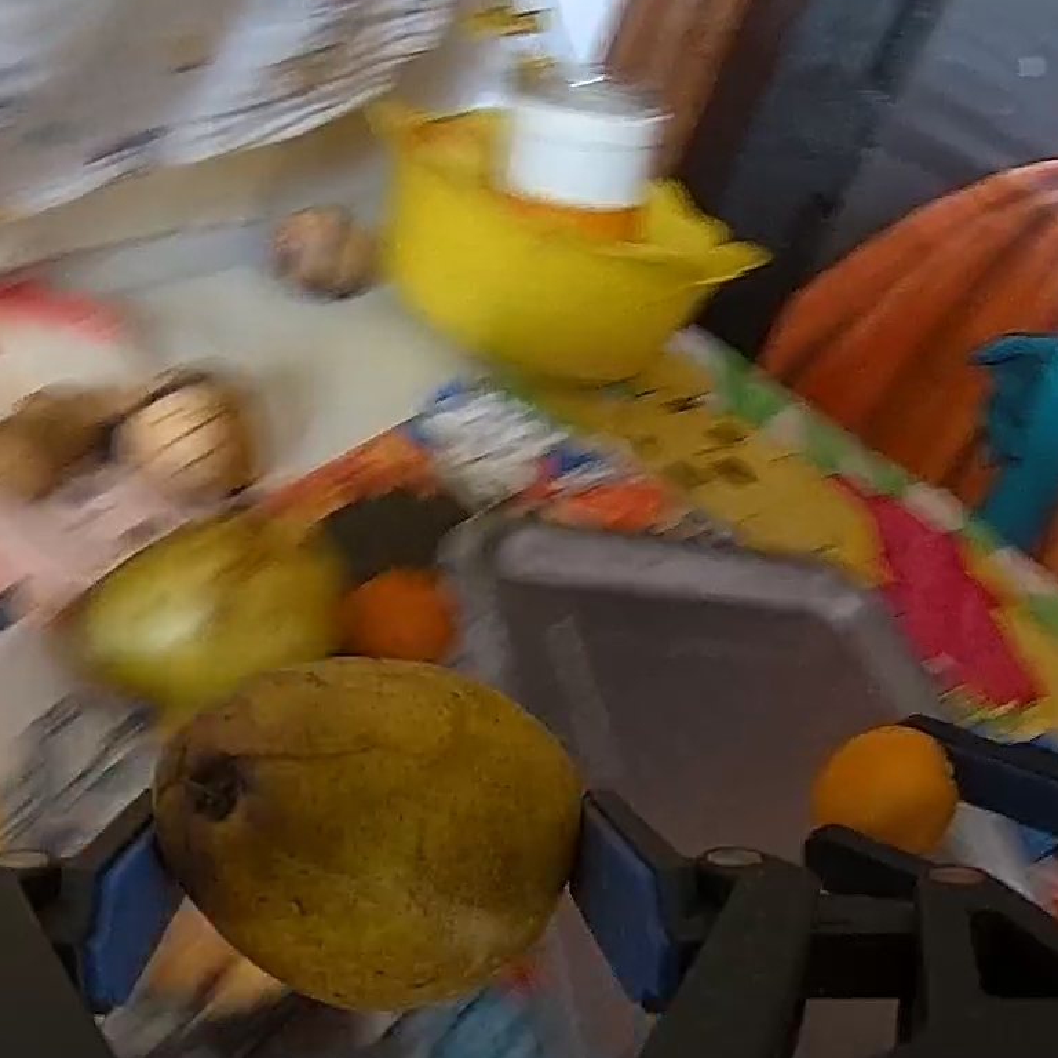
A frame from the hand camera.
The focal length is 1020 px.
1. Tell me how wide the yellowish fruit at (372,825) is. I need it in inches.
2.2 in
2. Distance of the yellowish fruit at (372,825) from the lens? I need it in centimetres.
12.1 cm
